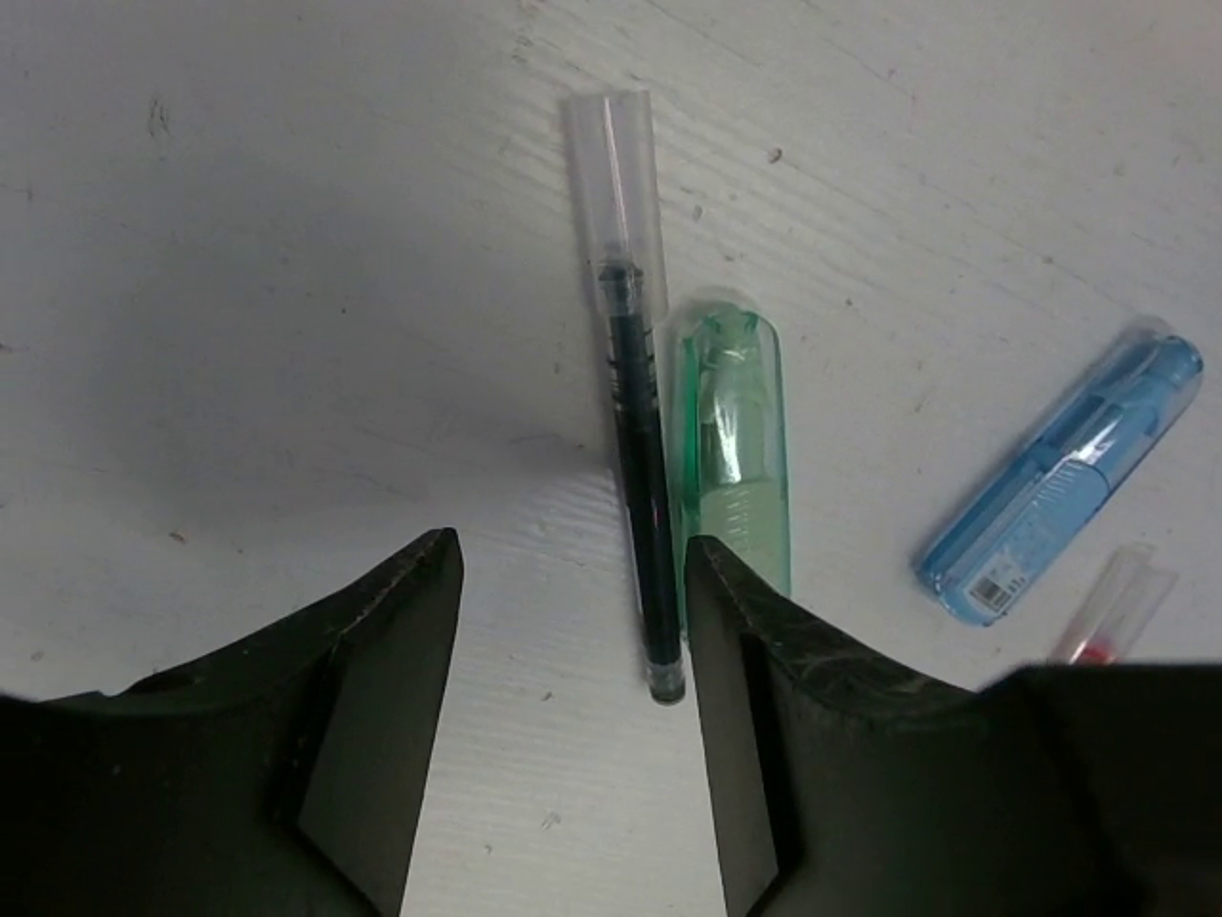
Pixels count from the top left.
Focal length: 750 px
How far should the jaws open to grab the blue highlighter?
A. 0.046 m B. 0.011 m C. 0.006 m D. 0.023 m
D
What's the end-to-end length of the blue highlighter?
A. 0.084 m B. 0.044 m C. 0.023 m
A
Give the depth of the blue highlighter relative to the camera.
A. 0.304 m B. 0.066 m C. 0.110 m D. 0.183 m
D
